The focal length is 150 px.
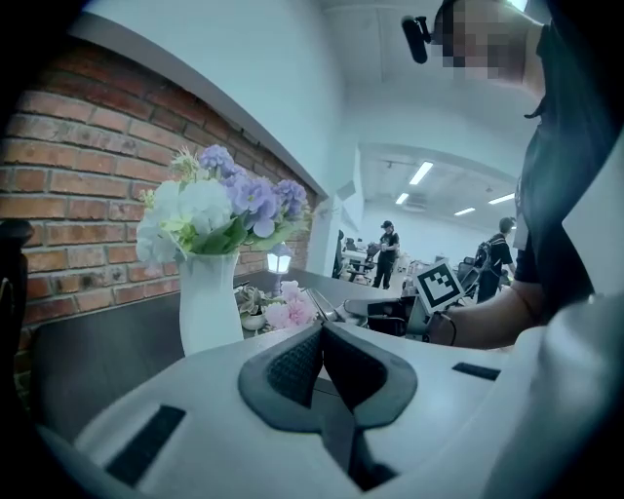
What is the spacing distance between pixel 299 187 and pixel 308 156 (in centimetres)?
87.6

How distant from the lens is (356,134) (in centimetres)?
137.3

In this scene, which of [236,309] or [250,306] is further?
[250,306]

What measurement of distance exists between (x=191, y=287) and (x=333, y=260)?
68.99 inches

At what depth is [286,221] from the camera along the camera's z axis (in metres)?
0.18

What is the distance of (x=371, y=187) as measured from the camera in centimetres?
413.2

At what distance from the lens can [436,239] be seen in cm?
414.6

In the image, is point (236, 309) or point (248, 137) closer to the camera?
point (236, 309)

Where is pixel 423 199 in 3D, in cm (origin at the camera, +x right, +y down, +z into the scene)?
(338.9, -161.2, 392.9)

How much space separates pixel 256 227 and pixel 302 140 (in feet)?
2.95

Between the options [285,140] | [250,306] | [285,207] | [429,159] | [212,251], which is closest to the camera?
[212,251]

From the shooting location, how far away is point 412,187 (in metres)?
3.67

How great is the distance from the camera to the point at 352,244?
3.70 meters

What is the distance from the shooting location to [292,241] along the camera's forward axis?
119.2cm

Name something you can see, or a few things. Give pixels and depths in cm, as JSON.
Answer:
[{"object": "vase", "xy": [209, 299], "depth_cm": 13.9}]

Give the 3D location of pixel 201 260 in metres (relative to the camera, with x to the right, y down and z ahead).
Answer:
(-0.112, 0.010, 0.124)

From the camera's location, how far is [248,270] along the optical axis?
0.76m

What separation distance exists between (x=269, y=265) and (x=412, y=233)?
17.157ft
